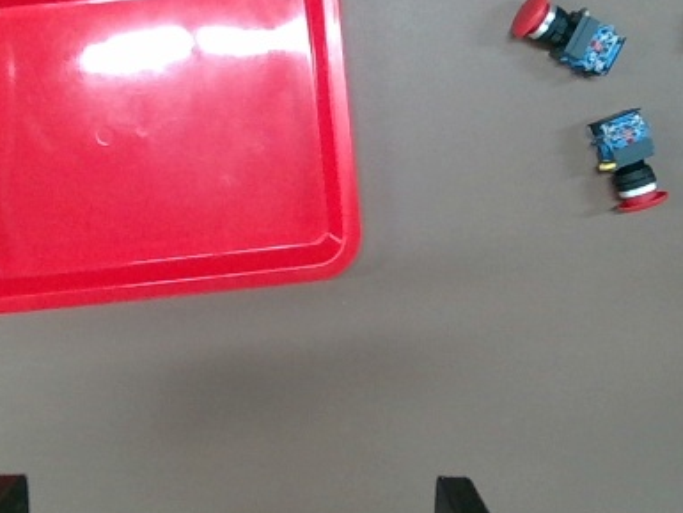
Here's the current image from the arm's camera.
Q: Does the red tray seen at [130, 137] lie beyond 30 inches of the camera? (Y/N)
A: N.
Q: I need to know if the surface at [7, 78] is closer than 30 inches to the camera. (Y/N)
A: Y.
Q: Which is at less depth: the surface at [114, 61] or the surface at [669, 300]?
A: The surface at [114, 61].
